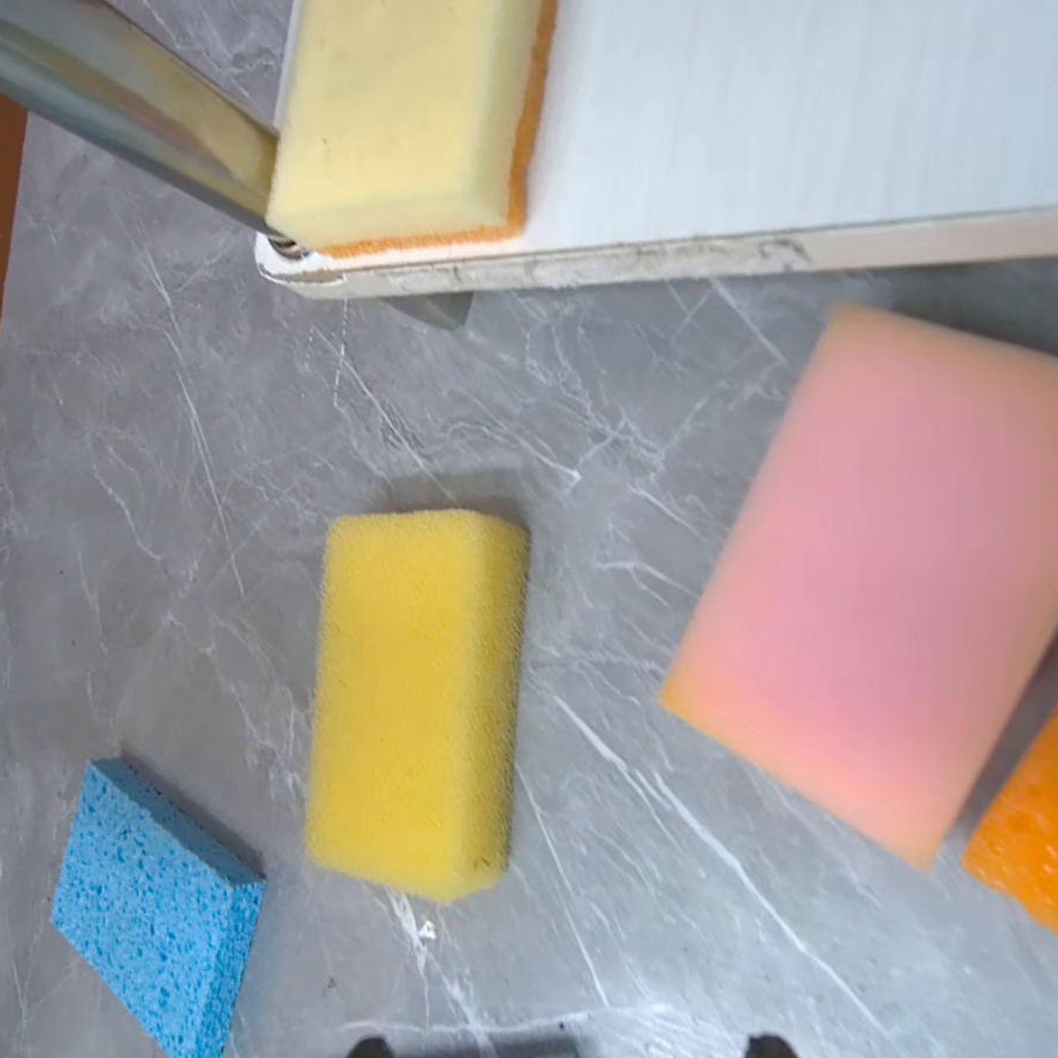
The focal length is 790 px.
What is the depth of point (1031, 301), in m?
0.187
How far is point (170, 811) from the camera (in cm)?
34.5
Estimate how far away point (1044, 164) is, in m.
0.129
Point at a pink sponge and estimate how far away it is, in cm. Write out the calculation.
Location: (918, 581)
Edges: (758, 476), (1052, 633)
Size in the image = √((1052 − 758)² + (633 − 476)²) = 333 px
Real size ≈ 6.9 cm
Depth = focal length × real size / size in the image = 790 × 6.9 / 333 = 16.4 cm
